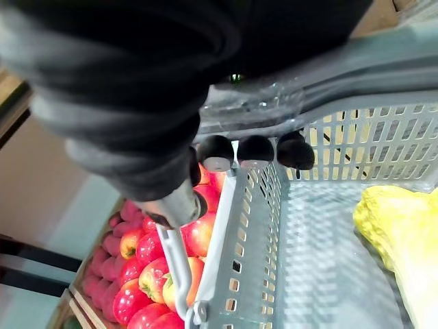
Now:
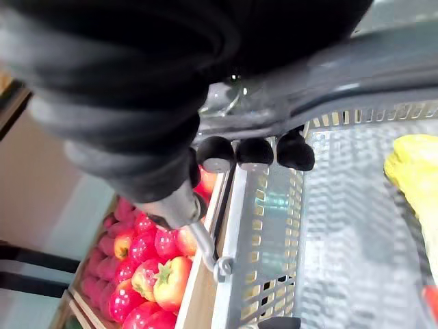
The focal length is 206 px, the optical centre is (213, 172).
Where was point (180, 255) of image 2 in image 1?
[190, 255]
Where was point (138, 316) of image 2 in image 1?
[144, 318]
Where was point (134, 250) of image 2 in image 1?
[142, 249]
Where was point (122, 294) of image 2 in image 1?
[128, 294]
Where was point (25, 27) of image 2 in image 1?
on the gripper
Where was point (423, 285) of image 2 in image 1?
out of view
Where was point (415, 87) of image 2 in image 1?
on the gripper
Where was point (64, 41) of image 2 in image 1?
on the gripper
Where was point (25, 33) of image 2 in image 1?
on the gripper
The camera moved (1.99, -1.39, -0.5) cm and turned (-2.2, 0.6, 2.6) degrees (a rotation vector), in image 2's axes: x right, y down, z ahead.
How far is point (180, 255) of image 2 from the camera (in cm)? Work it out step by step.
Same point in image 1: (190, 255)
Lens distortion: small
With the camera's turn undone = (190, 255) rotated by (2.2, -0.6, -2.6) degrees = (192, 247)
Disparity in x = 192 - 180 = 12 px
Pixels from centre = 192 - 213 = -21 px
Depth = (focal length × move right - pixels from centre × move ahead) / disparity = (206 × 1.99 - (-21) × (-0.5)) / 12 = (409.94 - 10.5) / 12 = 399.44 / 12 = 33.3 cm
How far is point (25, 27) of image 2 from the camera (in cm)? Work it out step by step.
Same point in image 1: it moves with the camera, so can't triangulate
Estimated depth ≈ 3.5 cm
